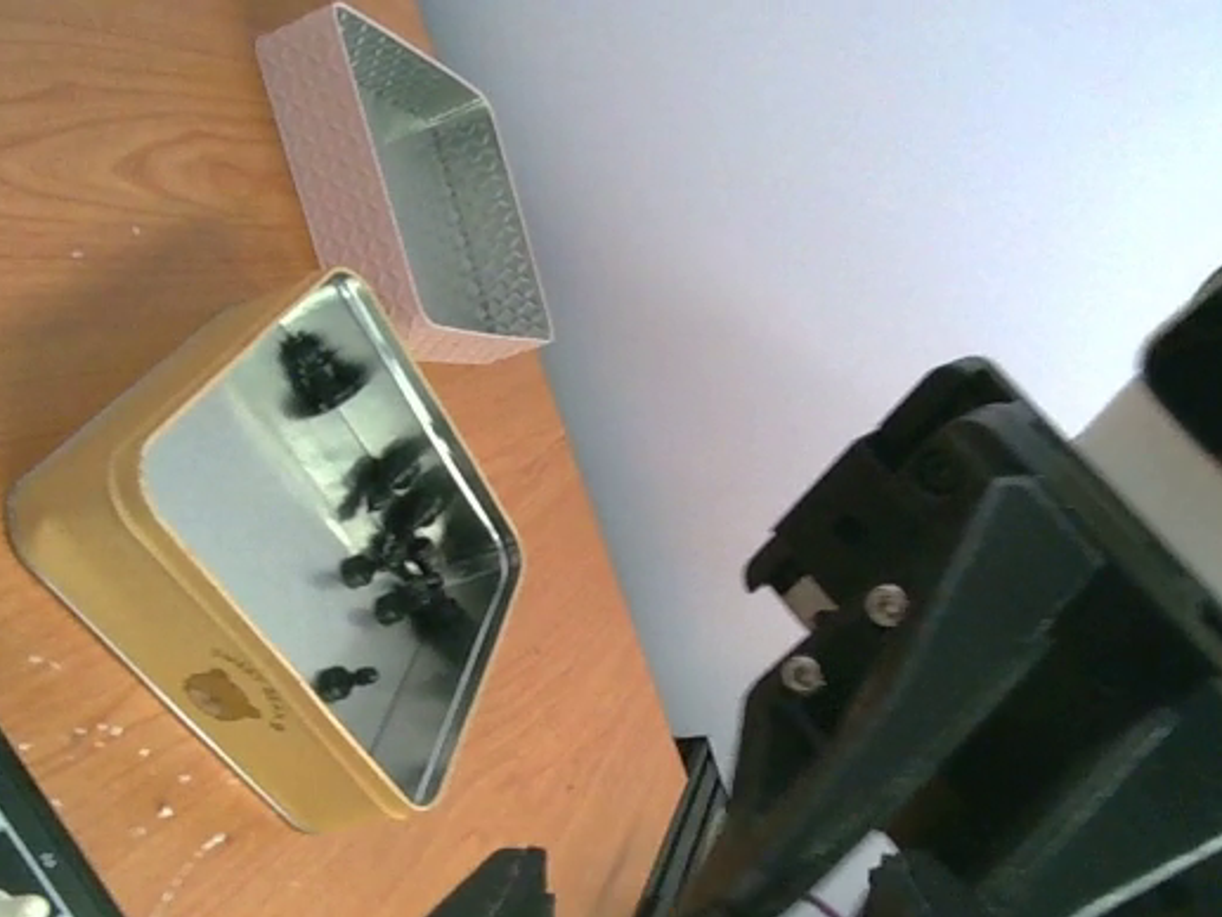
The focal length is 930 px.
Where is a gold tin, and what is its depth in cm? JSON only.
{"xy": [93, 506], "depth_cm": 28.7}
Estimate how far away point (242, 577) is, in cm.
38.4
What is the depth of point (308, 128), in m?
0.473
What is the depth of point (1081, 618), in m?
0.138
